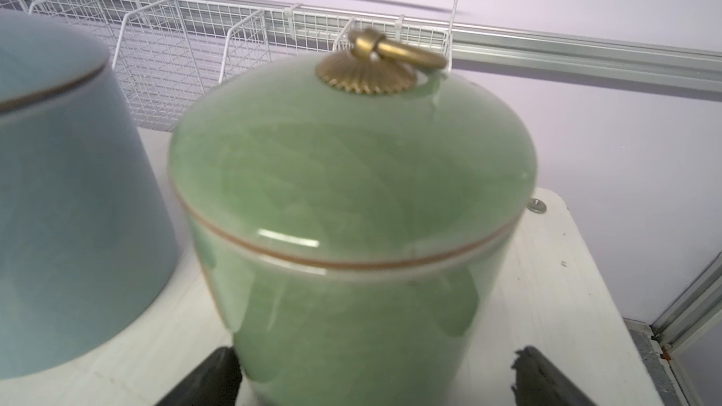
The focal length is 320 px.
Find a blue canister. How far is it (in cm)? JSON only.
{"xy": [12, 229], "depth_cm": 8.4}
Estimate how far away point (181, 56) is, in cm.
44.1
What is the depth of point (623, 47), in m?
0.320
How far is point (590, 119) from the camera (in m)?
0.381
